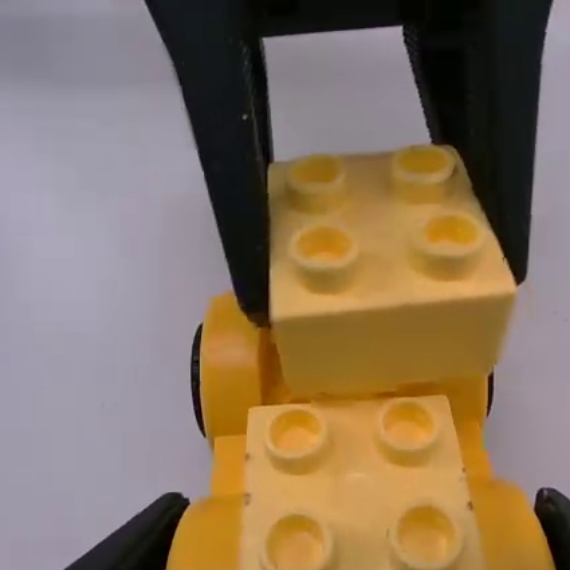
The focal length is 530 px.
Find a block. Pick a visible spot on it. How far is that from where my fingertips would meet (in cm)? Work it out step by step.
Where the fingertips would meet: at (359, 520), depth ≈ 9.5 cm
Block: at (394, 285), depth ≈ 7.1 cm
Forward = object depth − fingertip depth = 7.1 − 9.5 = -2.4 cm
Right of the fingertips ≈ 0.5 cm
Down from the fingertips ≈ -4.1 cm
Straight-line distance = √(forward² + right² + down²) = √((-2.4)² + 0.5² + (-4.1)²) = 4.8 cm
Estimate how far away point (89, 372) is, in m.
0.14
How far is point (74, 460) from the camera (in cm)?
11.9
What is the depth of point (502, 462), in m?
0.12
